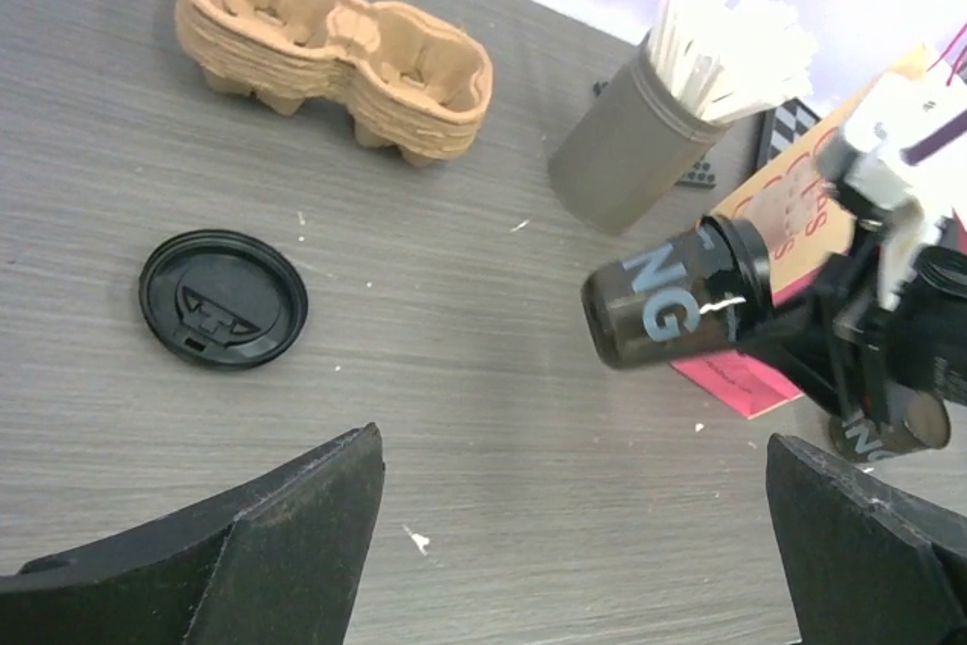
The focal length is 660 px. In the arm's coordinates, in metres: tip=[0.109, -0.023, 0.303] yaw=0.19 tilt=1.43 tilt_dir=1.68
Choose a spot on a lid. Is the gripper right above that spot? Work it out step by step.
Lid: at (221, 288)
Where the gripper would land: (300, 632)
Gap right in the picture ≈ -0.092 m
Gap up in the picture ≈ 0.194 m
Picture right, in the arm's axes = (cos(yaw), sin(yaw)) = (cos(0.19), sin(0.19)) = (0.982, 0.189)
Picture up, in the arm's axes = (-sin(yaw), cos(yaw)) = (-0.189, 0.982)
Move = gap right × picture right + gap up × picture up = -0.092 × (0.982, 0.189) + 0.194 × (-0.189, 0.982) = (-0.127, 0.173) m
Goal = tip + move = (0.109, -0.023) + (-0.127, 0.173) = (-0.018, 0.150) m
Distance to move = √((-0.127)² + 0.173²) = 0.215 m
Lined up (within 0.02 m)? 0.215 ≥ 0.02, so no
